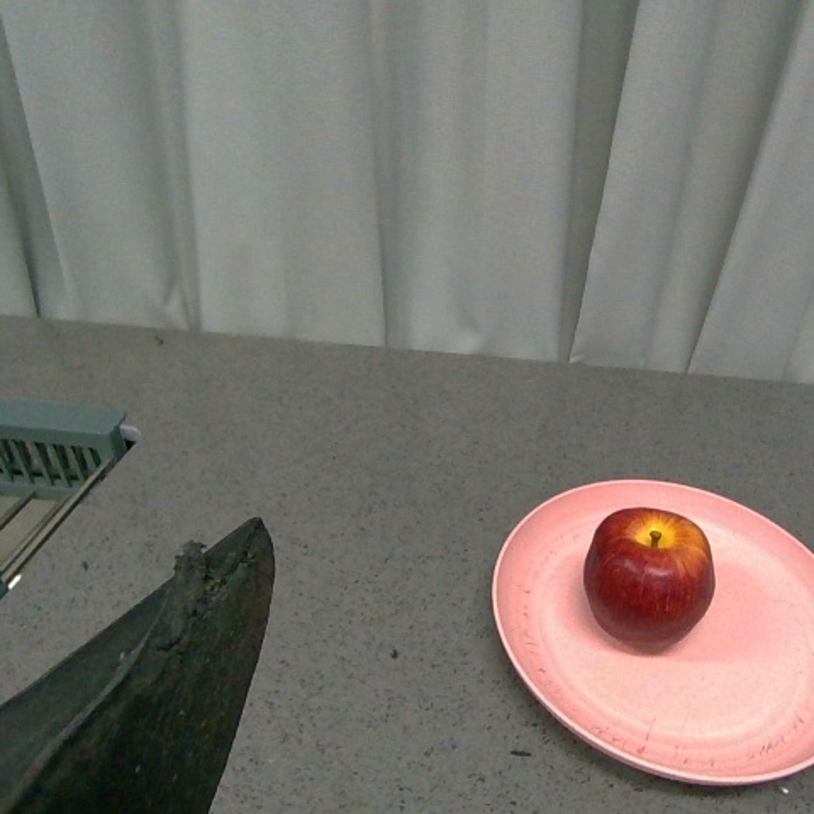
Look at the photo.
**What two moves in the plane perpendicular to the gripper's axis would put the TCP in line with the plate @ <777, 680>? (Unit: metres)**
Right: 0.164m, down: 0.269m.

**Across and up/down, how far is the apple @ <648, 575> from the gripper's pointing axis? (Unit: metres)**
Right: 0.081m, down: 0.197m.

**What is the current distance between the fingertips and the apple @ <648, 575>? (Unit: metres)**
Roughly 0.293m.

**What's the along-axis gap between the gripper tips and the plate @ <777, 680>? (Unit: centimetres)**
Roughly 18.9cm.

